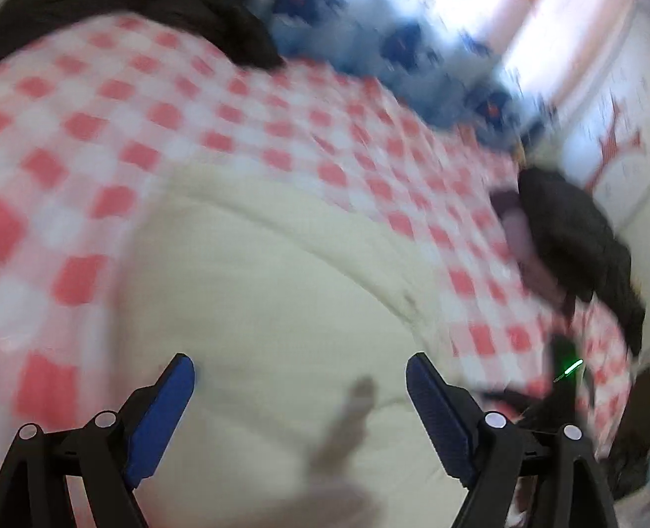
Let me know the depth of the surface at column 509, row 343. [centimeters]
About 45.1 cm from the camera.
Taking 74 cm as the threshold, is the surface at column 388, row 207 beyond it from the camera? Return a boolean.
False
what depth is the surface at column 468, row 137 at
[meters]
1.236 m.
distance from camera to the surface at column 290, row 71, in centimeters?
The camera is 76.8 cm from the surface at column 290, row 71.
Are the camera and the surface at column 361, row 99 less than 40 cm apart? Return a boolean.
False
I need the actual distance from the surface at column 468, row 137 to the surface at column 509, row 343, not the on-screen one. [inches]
44.4 in
